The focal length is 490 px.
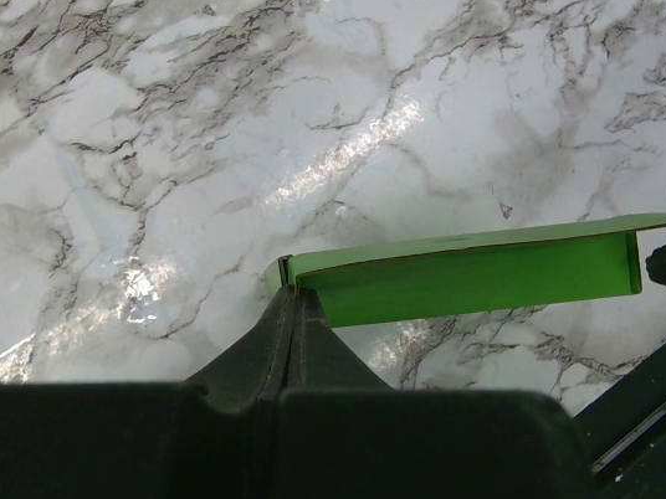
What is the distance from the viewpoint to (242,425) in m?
0.044

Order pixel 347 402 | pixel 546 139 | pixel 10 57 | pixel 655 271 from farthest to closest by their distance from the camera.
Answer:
pixel 546 139 > pixel 10 57 > pixel 655 271 > pixel 347 402

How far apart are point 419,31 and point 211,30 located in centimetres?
10.9

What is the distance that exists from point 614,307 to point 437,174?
4.72 inches

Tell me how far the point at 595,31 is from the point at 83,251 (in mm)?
299

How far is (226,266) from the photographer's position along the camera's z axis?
0.750ft

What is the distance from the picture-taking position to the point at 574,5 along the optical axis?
0.278 meters

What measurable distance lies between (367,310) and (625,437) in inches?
7.80

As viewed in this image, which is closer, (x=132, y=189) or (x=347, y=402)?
(x=347, y=402)

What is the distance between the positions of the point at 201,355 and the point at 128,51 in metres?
0.150

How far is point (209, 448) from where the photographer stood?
0.044m

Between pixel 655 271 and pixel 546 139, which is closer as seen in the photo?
pixel 655 271

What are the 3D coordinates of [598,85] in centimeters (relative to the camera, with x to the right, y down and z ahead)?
(15.0, -9.3, 27.6)

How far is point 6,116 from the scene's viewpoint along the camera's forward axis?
216 millimetres

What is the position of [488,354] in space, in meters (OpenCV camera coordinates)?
(0.079, 0.053, 0.248)

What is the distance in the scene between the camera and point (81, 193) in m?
0.219

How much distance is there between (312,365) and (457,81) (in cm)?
21.7

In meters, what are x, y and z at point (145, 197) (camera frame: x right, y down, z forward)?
(-0.088, -0.024, 0.225)

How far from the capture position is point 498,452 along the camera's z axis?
0.032 meters

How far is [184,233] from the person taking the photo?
8.91 inches

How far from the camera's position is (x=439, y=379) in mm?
242

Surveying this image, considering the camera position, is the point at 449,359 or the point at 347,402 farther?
the point at 449,359

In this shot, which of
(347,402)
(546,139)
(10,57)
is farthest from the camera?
(546,139)
